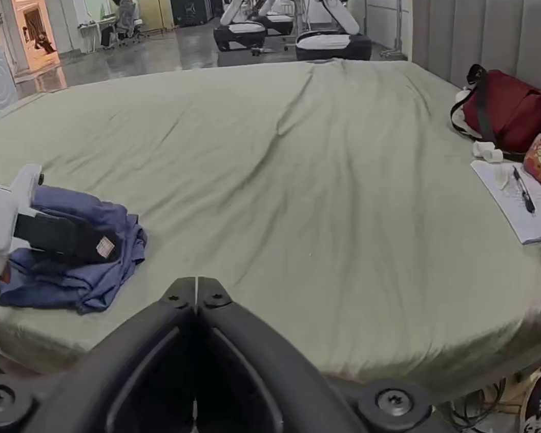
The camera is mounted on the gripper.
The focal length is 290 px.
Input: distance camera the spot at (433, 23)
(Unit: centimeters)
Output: about 82.6 cm
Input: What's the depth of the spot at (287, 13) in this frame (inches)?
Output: about 169.5 in
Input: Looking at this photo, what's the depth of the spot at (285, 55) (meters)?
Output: about 3.141 m
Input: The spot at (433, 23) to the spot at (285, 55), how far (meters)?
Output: about 2.662 m
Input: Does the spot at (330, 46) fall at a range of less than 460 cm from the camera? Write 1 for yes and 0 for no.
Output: 1
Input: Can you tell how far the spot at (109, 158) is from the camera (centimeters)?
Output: about 52.8 cm
